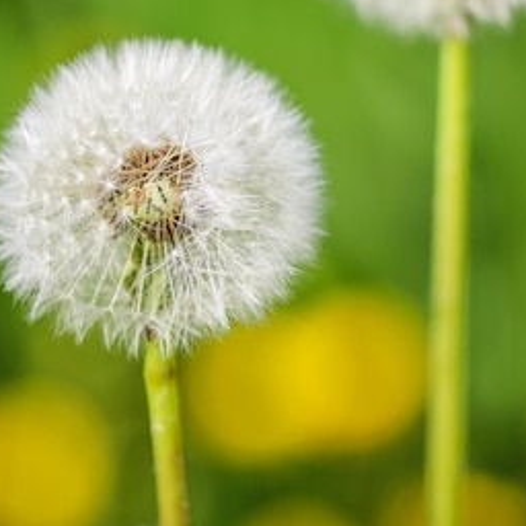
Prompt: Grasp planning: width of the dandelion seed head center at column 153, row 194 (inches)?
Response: Best guess: 0.5 in.

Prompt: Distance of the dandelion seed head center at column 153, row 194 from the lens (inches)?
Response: Its depth is about 15.5 in.

